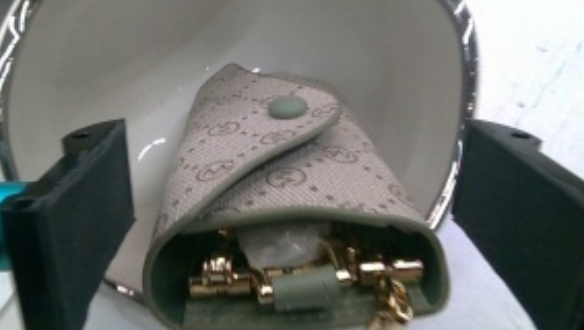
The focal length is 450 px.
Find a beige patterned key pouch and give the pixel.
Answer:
(281, 194)

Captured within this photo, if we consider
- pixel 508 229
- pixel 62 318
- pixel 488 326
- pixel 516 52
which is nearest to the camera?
pixel 62 318

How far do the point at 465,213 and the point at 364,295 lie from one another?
3.1 centimetres

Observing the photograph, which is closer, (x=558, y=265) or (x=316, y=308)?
(x=558, y=265)

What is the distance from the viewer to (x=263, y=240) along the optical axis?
113 mm

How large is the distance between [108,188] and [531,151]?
3.32 inches

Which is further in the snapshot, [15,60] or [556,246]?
[15,60]

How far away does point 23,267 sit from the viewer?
68 millimetres

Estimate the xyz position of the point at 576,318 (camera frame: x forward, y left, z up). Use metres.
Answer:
(0.078, -0.046, -0.025)

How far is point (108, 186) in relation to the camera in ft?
0.293

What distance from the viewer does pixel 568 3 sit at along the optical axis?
248 millimetres

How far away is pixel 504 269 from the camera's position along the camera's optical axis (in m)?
0.094

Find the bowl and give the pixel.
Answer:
(157,62)

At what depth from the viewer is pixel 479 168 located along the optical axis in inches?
3.97

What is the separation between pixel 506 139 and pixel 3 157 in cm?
11.3

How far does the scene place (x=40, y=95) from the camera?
11.5 centimetres

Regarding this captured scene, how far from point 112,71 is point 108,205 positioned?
0.072 meters

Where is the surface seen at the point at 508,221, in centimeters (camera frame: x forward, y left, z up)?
(9.2, -4.2, -1.1)

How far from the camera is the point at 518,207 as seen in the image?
0.089 m
